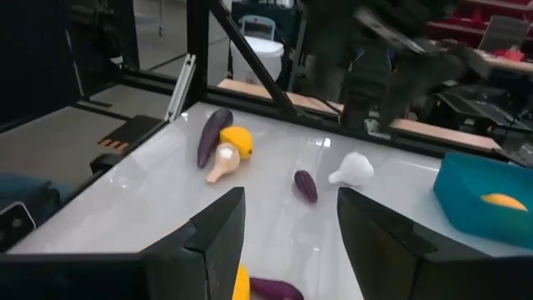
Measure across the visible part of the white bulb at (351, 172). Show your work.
Actual size ≈ 5.3 cm
Edges: (341, 163), (365, 184)
Apparent size = sqrt((365 - 341)^2 + (184 - 163)^2) = 32 px
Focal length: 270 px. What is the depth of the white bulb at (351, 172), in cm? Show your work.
Distance from the camera = focal length * actual size / apparent size = 270 * 5.3 / 32 = 44.7 cm
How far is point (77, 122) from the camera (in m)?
2.07
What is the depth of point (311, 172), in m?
0.47
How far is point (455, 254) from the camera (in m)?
0.06
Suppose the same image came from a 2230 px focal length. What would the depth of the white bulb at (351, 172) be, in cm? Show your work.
Distance from the camera = focal length * actual size / apparent size = 2230 * 5.3 / 32 = 369.3 cm
